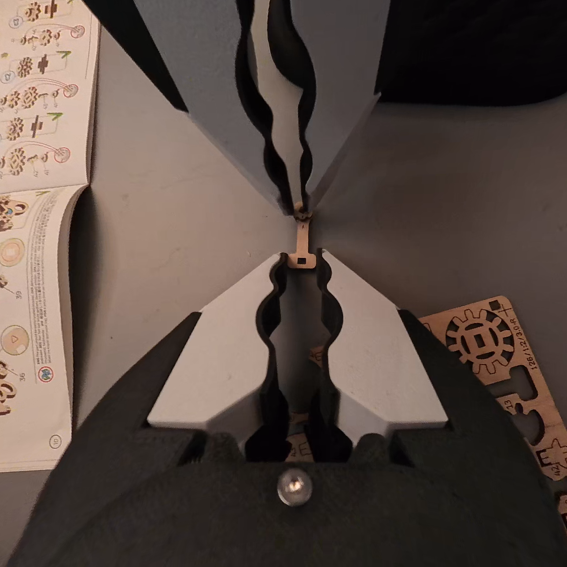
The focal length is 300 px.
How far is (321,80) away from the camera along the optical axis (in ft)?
0.281

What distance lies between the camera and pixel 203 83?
3.47 inches

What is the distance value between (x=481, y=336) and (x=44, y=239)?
22.3 centimetres

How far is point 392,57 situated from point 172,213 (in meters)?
0.133

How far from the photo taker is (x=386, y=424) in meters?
0.062

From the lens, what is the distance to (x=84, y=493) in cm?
5.6

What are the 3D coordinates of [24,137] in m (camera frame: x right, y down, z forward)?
(-0.157, -0.089, 0.193)

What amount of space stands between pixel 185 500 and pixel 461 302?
0.140m

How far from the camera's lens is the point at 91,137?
0.190 m

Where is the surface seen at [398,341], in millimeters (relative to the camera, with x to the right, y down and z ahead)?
(33, 17, 82)

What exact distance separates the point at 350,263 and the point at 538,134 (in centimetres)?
12.4

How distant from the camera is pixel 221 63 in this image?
0.083 m

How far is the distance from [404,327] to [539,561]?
5.3cm

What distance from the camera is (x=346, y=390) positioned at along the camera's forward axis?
69mm

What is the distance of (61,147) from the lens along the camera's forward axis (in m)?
0.188

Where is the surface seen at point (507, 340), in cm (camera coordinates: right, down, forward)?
(10.5, 2.7, 13.1)

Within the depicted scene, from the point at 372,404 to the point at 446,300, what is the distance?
98mm

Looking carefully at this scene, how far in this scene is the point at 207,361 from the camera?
80mm
